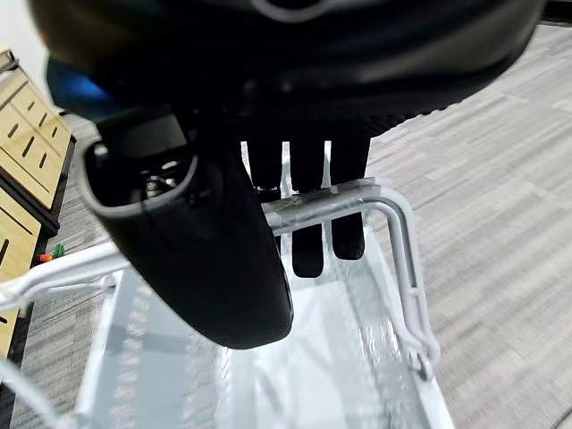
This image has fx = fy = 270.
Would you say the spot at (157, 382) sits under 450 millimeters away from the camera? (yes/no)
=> yes
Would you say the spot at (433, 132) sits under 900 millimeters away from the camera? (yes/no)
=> no
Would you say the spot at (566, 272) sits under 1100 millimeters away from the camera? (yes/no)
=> yes
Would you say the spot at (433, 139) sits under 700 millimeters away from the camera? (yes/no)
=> no
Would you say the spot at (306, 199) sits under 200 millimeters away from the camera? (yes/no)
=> yes
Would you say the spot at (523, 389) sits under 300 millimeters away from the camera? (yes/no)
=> no
